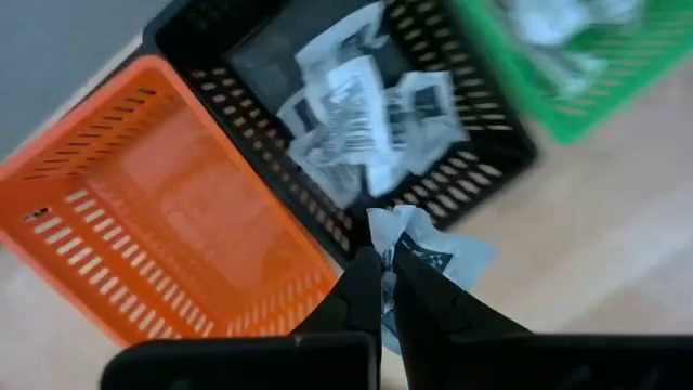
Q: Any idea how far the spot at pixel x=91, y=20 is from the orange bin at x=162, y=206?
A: 10.5 centimeters
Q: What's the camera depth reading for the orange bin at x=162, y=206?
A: 21.3 centimeters
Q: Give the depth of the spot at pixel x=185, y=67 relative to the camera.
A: 14.8 centimeters
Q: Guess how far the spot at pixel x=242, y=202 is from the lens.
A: 21.5 centimeters
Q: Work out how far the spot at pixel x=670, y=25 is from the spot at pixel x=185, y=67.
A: 22.5 centimeters
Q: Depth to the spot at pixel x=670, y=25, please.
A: 16.6 centimeters
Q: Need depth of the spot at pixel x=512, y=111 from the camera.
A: 15.8 centimeters
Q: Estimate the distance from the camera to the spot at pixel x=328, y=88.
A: 17.0 centimeters
